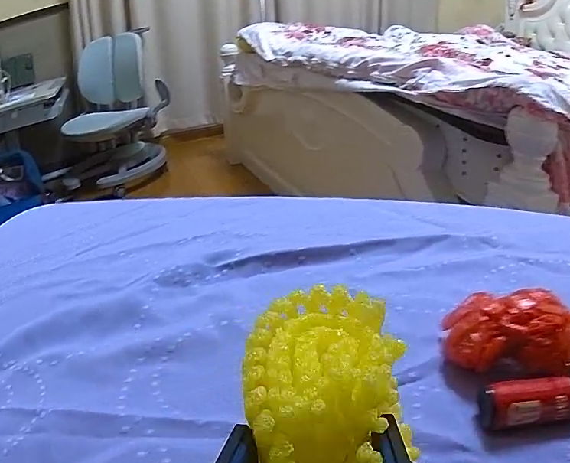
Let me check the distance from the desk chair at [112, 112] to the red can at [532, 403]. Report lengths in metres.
2.417 metres
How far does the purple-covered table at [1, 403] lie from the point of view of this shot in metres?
0.233 metres
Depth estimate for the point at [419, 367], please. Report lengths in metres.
0.243 metres
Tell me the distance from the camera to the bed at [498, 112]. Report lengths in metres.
0.730 metres
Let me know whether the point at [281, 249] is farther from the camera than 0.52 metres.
nope
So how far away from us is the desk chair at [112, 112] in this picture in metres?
2.268 metres
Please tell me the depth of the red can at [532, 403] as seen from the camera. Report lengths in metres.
0.189 metres
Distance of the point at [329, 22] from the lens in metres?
2.918 metres
